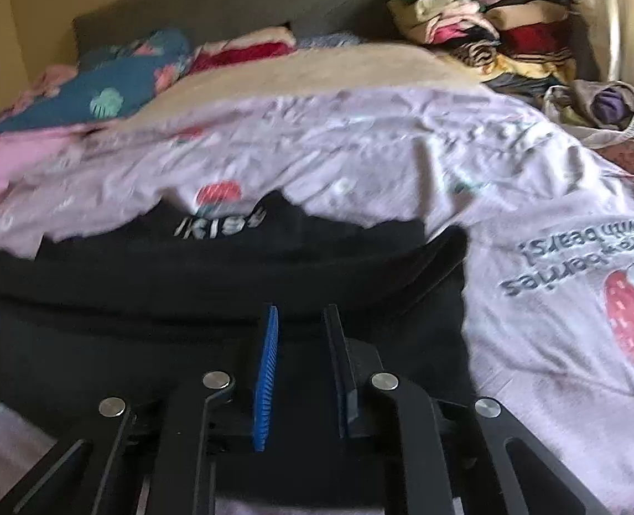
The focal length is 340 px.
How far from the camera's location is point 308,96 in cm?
59.0

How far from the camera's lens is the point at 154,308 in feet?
0.653

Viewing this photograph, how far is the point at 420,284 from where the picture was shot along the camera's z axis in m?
0.182

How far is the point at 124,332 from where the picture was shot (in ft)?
0.630

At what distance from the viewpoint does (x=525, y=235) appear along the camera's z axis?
0.260m

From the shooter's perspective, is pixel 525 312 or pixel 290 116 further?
pixel 290 116

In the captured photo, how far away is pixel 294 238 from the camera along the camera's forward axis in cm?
29.0

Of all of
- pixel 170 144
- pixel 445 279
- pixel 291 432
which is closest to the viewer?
pixel 291 432

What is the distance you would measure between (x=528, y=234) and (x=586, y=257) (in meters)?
0.062

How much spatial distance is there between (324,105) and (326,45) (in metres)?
1.213

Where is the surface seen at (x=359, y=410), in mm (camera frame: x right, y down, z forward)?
(10, 36, 74)

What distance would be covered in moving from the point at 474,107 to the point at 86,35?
2328mm

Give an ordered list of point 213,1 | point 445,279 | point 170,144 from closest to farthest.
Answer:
point 445,279 < point 170,144 < point 213,1

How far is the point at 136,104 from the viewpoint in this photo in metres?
0.929

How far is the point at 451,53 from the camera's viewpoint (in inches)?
46.69

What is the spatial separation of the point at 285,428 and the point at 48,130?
1.009 metres

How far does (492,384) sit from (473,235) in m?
0.142

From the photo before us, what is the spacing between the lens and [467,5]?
1075mm

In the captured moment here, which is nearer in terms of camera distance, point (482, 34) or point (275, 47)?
point (482, 34)

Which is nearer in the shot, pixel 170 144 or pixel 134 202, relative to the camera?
pixel 134 202

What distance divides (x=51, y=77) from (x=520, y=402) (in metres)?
1.640

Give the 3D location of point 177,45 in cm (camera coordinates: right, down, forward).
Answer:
(-66.7, -101.2, 129.9)

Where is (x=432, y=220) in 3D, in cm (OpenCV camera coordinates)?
(10.5, -3.2, 29.3)
